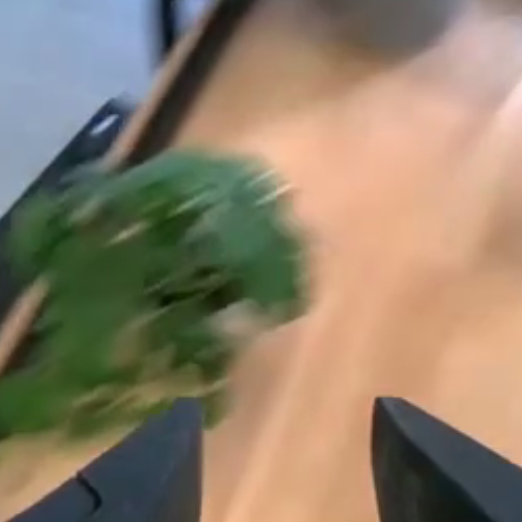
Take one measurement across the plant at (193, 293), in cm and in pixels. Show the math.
Physical span ≈ 13.7 cm
Edges: (48, 293), (302, 293)
Span in the image = 302 - 48 = 254 px
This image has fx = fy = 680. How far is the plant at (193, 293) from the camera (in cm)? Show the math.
Depth = focal length * physical span / span in the image = 680 * 13.7 / 254 = 36.7 cm
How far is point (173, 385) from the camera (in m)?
0.385
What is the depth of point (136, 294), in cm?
35.8
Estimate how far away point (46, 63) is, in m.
1.691
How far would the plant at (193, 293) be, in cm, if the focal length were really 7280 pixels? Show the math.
Depth = focal length * physical span / span in the image = 7280 * 13.7 / 254 = 392.7 cm
